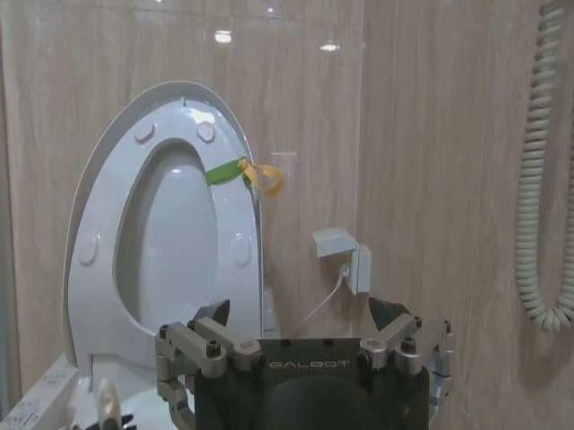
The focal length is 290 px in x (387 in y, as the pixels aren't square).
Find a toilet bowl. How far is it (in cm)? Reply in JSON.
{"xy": [164, 244], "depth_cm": 65.5}
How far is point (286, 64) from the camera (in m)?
0.94
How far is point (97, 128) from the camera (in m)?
0.91
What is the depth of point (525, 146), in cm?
30.7
